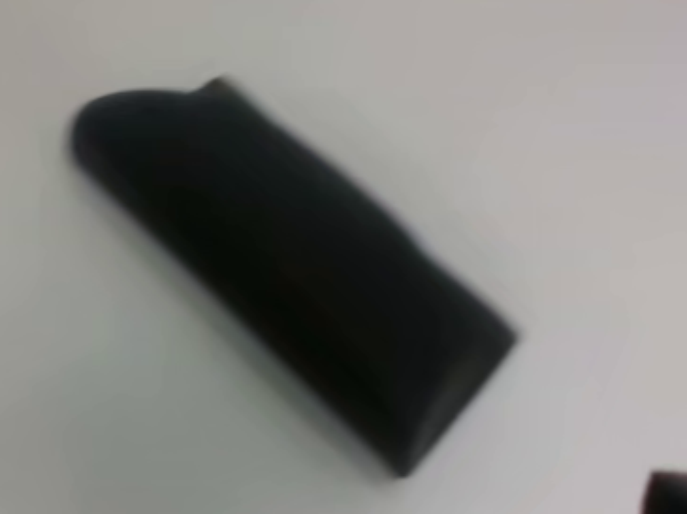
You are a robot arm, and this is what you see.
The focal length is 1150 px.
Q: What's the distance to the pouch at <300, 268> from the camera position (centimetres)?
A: 37.4 centimetres
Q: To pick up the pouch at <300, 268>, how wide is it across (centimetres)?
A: 6.0 centimetres
